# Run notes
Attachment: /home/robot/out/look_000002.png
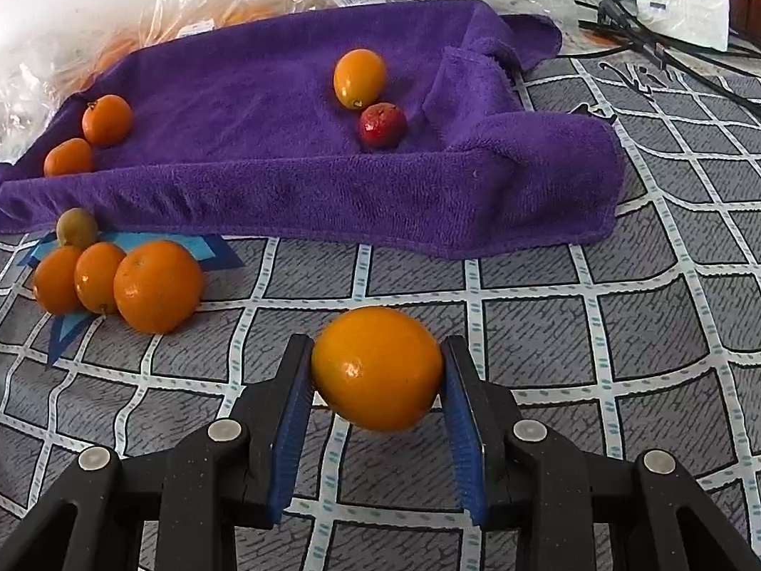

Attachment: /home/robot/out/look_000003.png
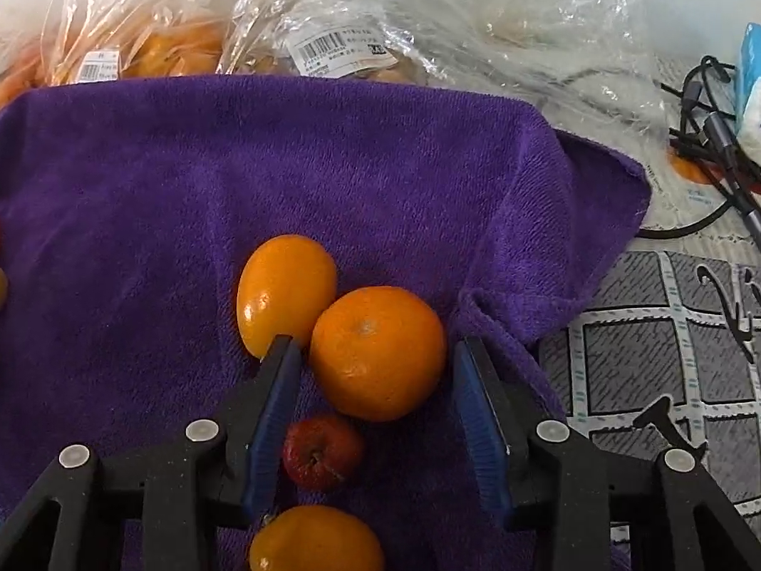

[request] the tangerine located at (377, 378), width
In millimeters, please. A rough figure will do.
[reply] 39
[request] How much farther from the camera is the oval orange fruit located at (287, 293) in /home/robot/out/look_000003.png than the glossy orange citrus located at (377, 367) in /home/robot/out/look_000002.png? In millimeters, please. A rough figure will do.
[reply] 29
